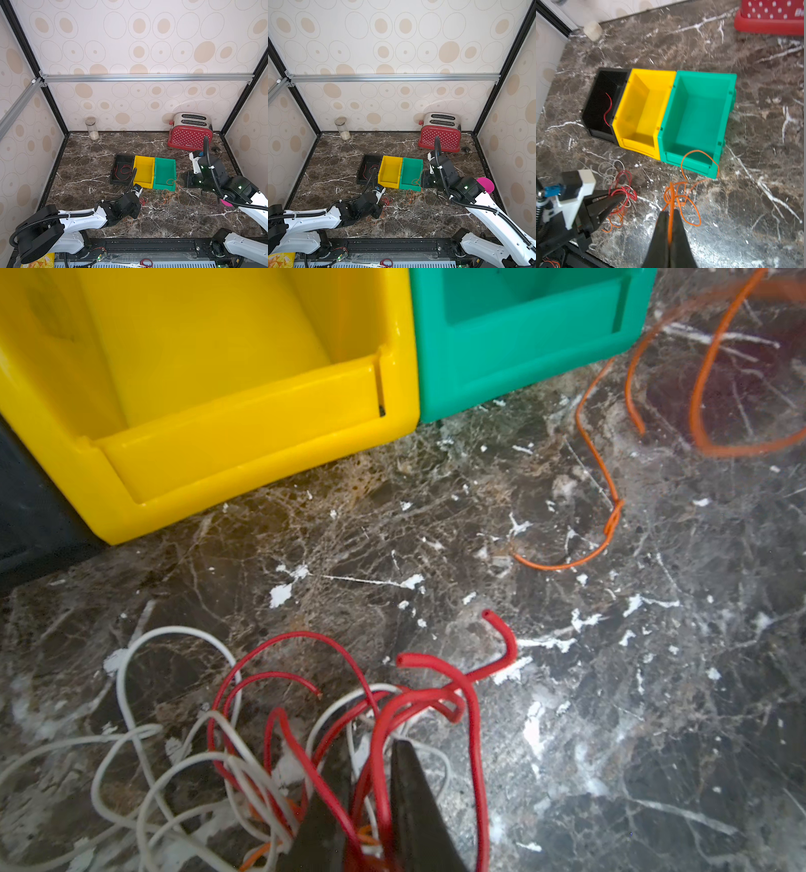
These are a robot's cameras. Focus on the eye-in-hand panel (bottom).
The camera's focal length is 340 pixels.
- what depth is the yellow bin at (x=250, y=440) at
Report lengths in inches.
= 4.3
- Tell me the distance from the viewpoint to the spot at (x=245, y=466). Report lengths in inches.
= 4.4
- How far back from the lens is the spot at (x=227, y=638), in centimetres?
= 12.7
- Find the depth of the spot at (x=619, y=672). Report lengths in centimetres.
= 15.8
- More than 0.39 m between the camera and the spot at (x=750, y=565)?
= Nope.
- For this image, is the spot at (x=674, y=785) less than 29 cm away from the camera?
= Yep.
